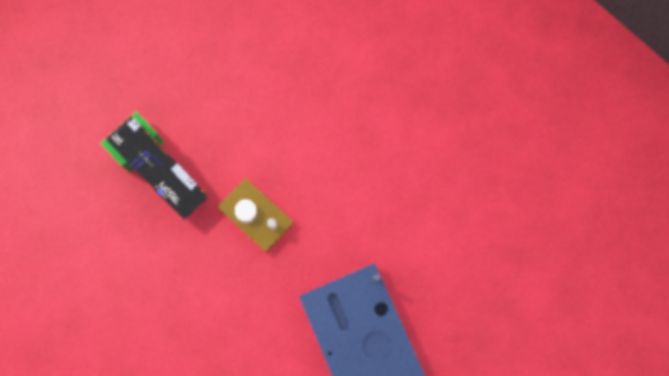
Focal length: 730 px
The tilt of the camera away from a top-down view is 11 degrees.
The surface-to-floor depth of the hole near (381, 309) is 1.1 in.
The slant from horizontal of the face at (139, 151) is 27 degrees.
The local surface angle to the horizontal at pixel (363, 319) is 0 degrees.
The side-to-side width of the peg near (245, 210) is 1.1 in.
